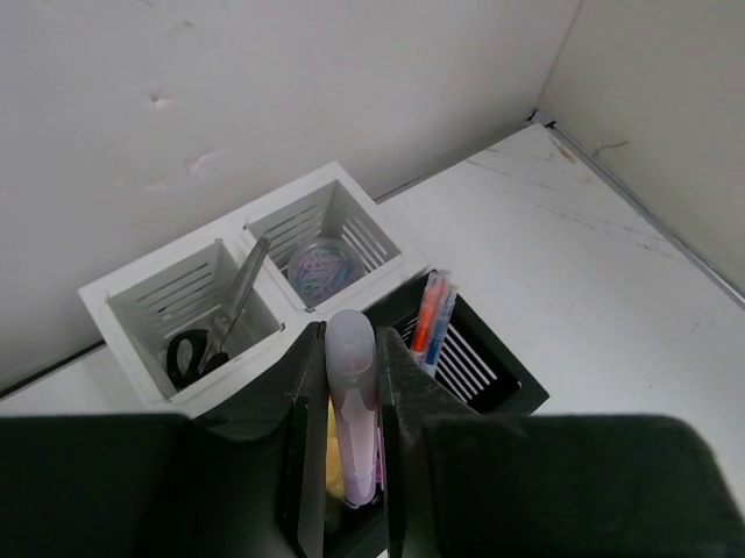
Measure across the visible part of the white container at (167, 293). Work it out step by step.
True size ≈ 18.2 cm
Edges: (118, 363), (383, 219)
Size in the image = √((383 - 118)² + (363 - 219)²) = 302 px
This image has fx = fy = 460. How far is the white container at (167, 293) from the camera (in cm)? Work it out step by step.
Distance = focal length · true size / size in the image = 460 · 18.2 / 302 = 27.7 cm
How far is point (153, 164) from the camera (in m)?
0.32
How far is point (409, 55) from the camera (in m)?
0.39
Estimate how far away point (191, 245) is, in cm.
28.5
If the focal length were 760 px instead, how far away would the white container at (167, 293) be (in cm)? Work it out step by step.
Distance = focal length · true size / size in the image = 760 · 18.2 / 302 = 45.8 cm
